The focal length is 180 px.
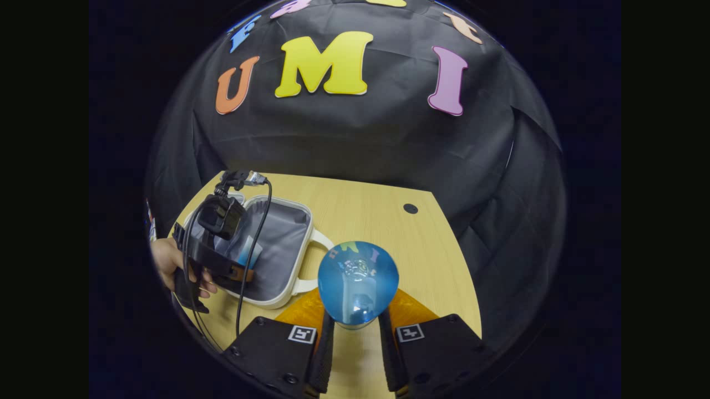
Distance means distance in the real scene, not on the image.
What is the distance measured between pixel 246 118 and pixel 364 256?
77.8cm

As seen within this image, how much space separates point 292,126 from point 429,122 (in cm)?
51.5

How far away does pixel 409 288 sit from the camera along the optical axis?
35.9cm

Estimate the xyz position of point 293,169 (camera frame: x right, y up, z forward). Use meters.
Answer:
(-0.249, 0.223, 0.710)

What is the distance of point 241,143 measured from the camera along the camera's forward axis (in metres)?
0.613

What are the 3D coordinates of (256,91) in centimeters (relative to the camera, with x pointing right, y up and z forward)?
(-34.9, 51.2, 43.7)

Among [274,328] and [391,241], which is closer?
[274,328]

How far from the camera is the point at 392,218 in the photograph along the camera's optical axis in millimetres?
555

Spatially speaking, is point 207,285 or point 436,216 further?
point 436,216

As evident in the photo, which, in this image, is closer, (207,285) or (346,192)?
(207,285)

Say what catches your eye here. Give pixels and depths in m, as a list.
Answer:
- tabletop (376, 221): 0.536 m
- blue bottle (358, 282): 0.084 m

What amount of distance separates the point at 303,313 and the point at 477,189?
94.4cm

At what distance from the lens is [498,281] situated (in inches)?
27.83

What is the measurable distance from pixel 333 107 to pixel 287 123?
0.183 meters

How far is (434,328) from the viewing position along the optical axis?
0.214ft

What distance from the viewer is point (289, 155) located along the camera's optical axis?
2.182 feet

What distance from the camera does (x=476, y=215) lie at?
0.865 metres

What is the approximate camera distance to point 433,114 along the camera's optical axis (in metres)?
0.534
